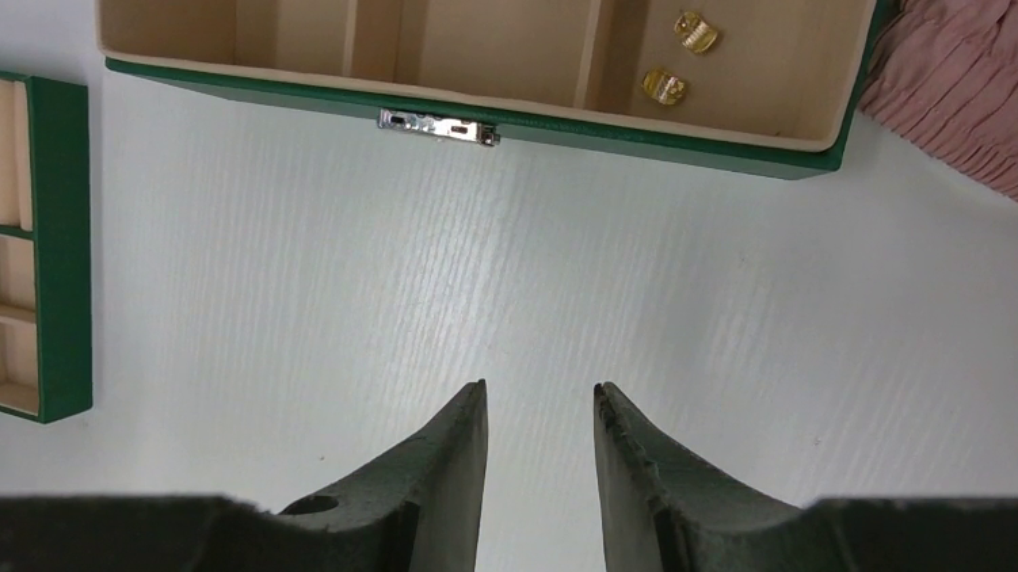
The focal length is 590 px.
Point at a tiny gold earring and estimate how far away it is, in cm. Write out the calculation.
Position in the image: (664, 87)
Edge pixels: (645, 76), (682, 98)
Size in the image = sqrt((682 - 645)**2 + (98 - 76)**2) = 43 px
True size ~ 1.5 cm
Depth = focal length * true size / size in the image = 590 * 1.5 / 43 = 20.6 cm
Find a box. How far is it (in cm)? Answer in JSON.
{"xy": [485, 71], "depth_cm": 21.7}
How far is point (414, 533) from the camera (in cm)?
6.7
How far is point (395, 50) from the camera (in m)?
0.220
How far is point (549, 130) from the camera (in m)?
0.171
